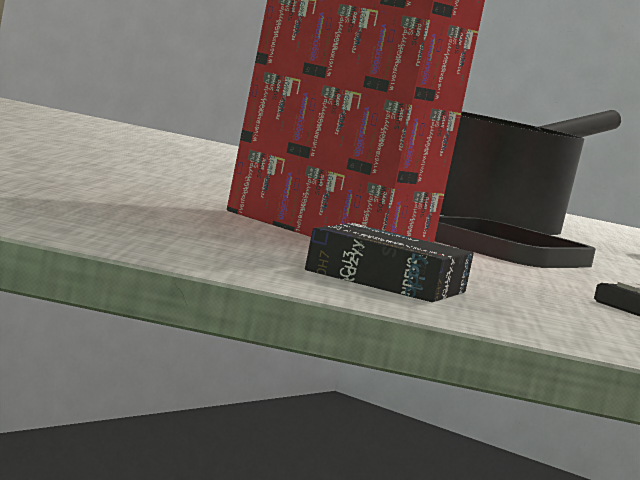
So how far away from us is point (x=361, y=206) in this picture?
(A) 3.7 feet (B) 2.3 feet
A
I want the depth gap: how far behind the box located at (x=389, y=261) is the pot located at (x=518, y=169)?
(A) 1.7 feet (B) 2.9 feet (C) 4.9 feet
A
Camera-to-tray located at (x=510, y=249) range?
(A) 4.1 feet (B) 7.8 feet (C) 2.2 feet (D) 1.2 feet
A
